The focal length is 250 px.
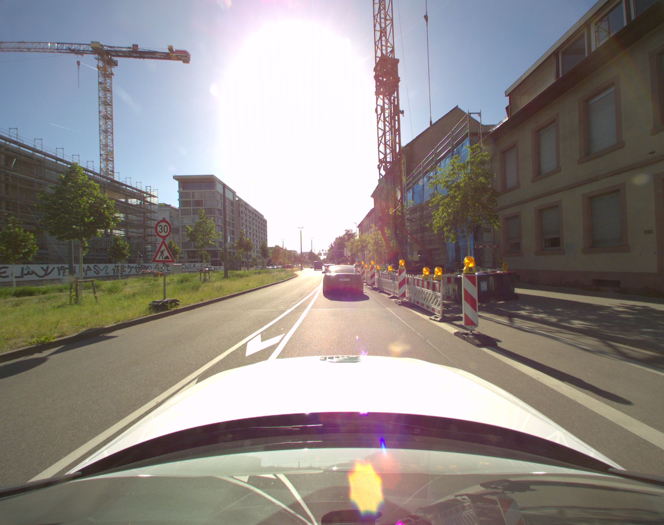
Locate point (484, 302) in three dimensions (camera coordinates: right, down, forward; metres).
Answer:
(5.35, 1.49, 8.98)

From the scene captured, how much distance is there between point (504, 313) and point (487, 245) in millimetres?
8272

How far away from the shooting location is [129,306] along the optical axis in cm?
794

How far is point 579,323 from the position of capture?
5814mm

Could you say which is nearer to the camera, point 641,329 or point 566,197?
point 641,329

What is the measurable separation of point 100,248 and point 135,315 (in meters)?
59.4

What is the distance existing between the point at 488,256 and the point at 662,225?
8.25 metres

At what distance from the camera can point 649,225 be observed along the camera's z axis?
7891mm

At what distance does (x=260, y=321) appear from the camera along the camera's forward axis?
663 cm

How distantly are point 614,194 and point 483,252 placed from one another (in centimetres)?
749

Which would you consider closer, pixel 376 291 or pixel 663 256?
pixel 663 256

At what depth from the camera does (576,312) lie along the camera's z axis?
6.76 meters

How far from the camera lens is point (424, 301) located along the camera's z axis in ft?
25.3

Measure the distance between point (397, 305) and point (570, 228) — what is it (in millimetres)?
8334

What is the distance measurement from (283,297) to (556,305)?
9805 mm

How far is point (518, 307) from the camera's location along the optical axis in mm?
7838

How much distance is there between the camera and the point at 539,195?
38.7 ft

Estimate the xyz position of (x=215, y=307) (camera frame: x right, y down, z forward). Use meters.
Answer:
(-4.35, 1.63, 8.89)

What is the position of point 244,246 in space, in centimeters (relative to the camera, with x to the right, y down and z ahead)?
(-1108, -167, 2991)

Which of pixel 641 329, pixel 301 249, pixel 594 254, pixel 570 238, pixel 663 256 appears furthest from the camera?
pixel 301 249

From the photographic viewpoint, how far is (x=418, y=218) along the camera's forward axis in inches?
635

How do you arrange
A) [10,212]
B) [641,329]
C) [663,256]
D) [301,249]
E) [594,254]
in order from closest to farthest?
[641,329] < [663,256] < [594,254] < [10,212] < [301,249]

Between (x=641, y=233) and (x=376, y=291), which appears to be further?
(x=376, y=291)
